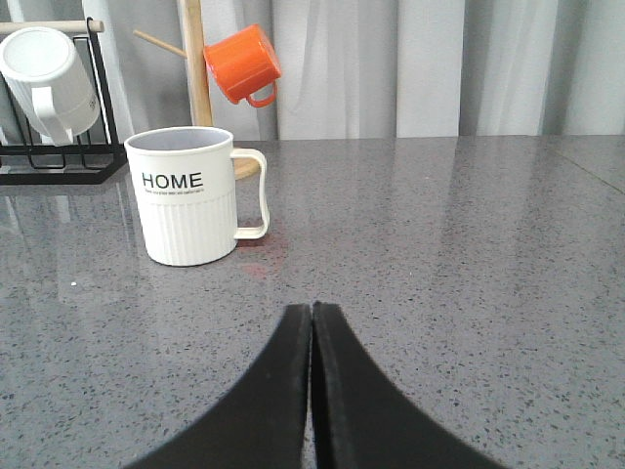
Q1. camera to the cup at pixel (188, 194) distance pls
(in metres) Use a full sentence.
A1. The distance from the camera to the cup at pixel (188, 194) is 0.362 metres.

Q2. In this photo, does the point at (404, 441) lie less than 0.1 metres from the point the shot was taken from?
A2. Yes.

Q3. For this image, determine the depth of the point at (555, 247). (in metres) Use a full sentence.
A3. The point at (555, 247) has a depth from the camera of 0.408 metres.

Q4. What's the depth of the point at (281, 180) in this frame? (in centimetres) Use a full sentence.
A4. Along the camera's viewing axis, the point at (281, 180) is 57.4 centimetres out.

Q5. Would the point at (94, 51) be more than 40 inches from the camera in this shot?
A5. No.

